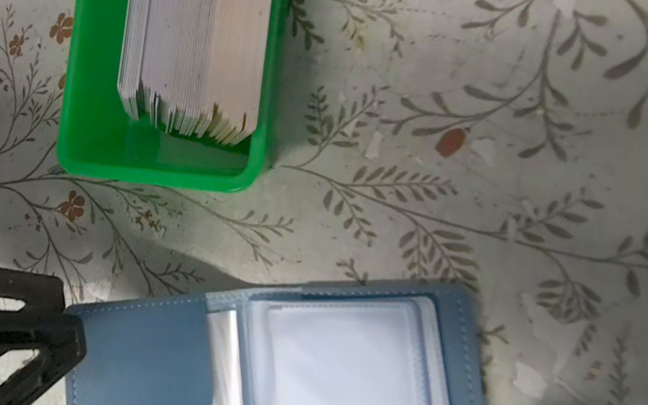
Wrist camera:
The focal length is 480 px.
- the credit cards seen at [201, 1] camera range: 17 centimetres
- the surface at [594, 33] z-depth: 19 centimetres
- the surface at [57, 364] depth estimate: 14 centimetres
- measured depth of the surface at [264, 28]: 16 centimetres
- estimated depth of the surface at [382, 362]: 19 centimetres
